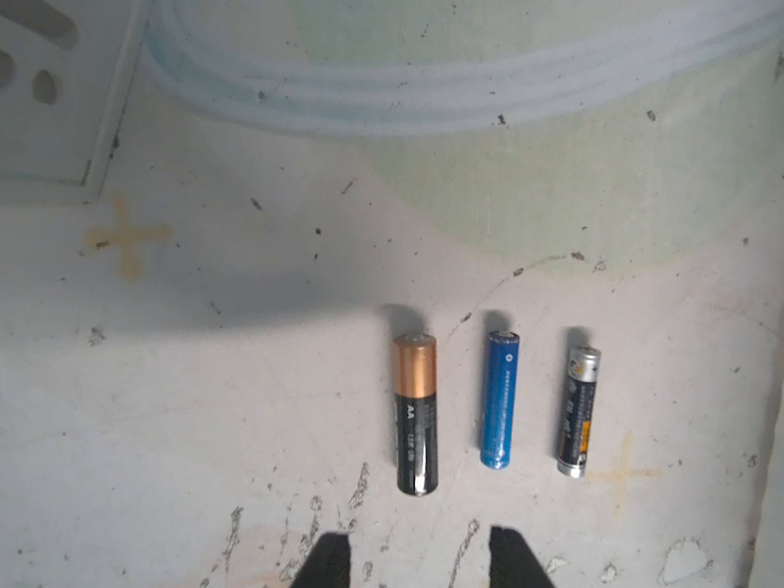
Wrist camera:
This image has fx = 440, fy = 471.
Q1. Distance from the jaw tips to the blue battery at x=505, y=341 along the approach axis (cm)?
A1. 5.8 centimeters

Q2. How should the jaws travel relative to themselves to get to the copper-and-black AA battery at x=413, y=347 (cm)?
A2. left by 0.2 centimeters, up by 0.8 centimeters, forward by 5.2 centimeters

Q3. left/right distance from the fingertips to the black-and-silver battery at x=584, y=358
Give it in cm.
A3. right by 5.5 centimeters

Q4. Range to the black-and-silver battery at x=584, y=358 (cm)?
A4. 14.9 centimeters

